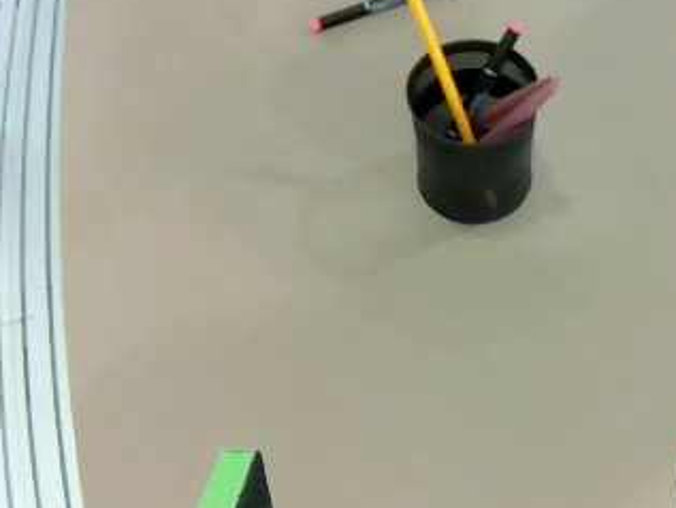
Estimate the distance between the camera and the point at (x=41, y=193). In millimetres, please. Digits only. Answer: 777
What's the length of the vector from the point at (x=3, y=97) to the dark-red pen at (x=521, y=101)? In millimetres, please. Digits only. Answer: 659
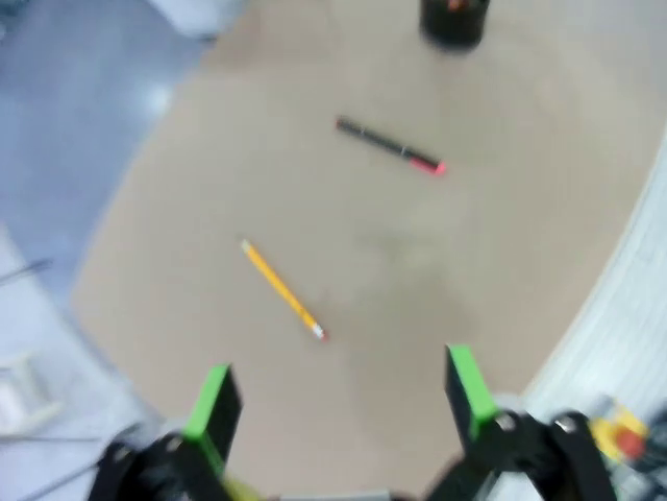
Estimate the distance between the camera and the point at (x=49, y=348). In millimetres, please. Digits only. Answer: 1720
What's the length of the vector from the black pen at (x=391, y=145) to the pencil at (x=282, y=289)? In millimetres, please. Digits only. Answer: 204
